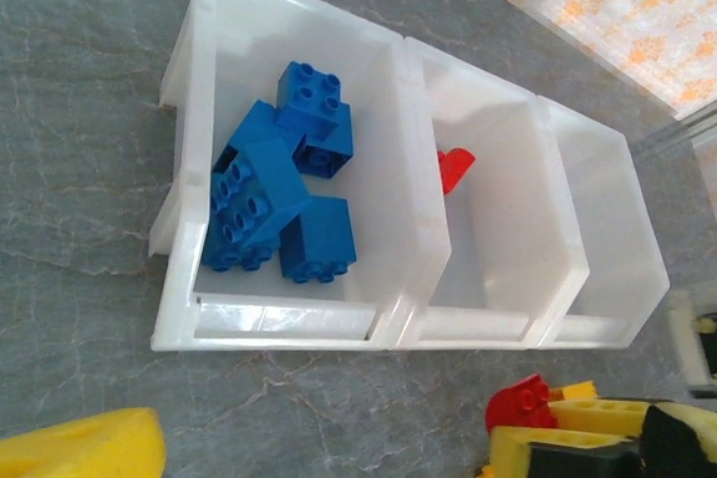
What left-right shift would put the TCP in line with the small blue wedge-shaped plastic brick at (308,93), in millimeters? Use a full sentence. Answer: With respect to the gripper tips, the lateral displacement of the small blue wedge-shaped plastic brick at (308,93) is 50 mm to the left.
Distance, please: fingertips to the small red plastic brick at (518,405). (in millimeters) Use a full sentence. Answer: The straight-line distance between the gripper tips and the small red plastic brick at (518,405) is 169 mm.
How far in front of the tool tip does the small blue wedge-shaped plastic brick at (308,93) sit along the gripper's axis, ignoring sideways offset, in millimeters? Use a full sentence. Answer: The approach depth from the fingertips to the small blue wedge-shaped plastic brick at (308,93) is about 206 mm.
